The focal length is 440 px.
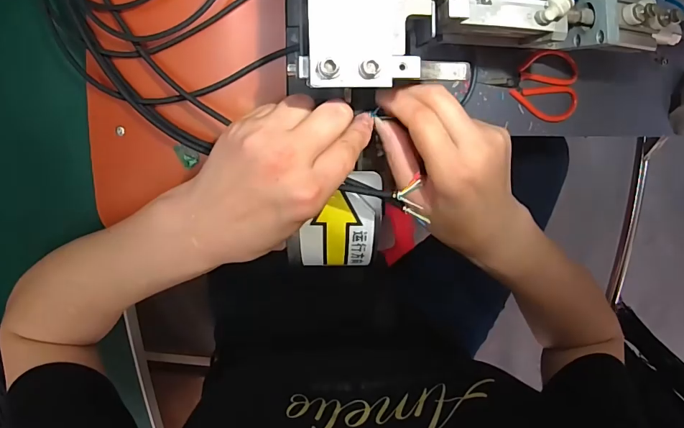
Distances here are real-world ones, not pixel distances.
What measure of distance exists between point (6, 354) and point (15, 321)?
2.8 cm

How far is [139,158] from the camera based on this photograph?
0.958ft

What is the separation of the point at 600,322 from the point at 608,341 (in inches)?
0.91

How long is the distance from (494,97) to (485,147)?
19.2cm

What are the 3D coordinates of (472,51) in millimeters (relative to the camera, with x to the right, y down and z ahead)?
(130, -153, 396)

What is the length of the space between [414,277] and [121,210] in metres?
0.318

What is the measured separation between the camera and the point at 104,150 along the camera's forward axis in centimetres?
29.0

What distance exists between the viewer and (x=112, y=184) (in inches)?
11.64

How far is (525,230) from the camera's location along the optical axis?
0.941 ft

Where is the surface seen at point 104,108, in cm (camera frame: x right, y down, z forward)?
(-17.1, -7.3, 28.0)

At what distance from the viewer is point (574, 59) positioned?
401 millimetres

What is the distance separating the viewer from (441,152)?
0.804ft

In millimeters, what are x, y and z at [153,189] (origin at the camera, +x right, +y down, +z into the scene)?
(-135, -15, 298)

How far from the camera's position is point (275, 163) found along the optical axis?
0.221 meters

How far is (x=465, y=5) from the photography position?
223 mm

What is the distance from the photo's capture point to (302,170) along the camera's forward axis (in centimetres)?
22.5
